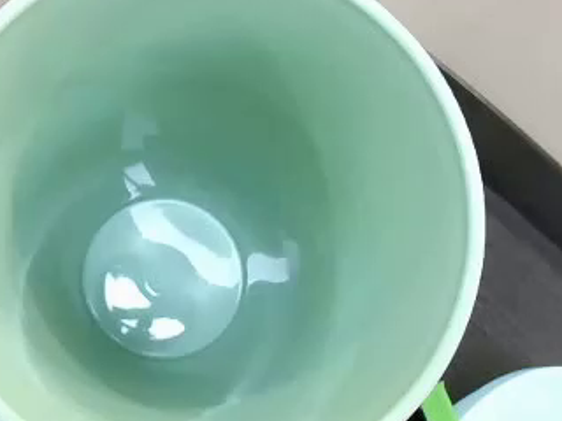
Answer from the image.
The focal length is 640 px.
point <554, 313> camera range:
258 mm
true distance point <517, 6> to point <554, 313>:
142 mm
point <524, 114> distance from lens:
272 mm
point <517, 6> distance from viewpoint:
284 mm
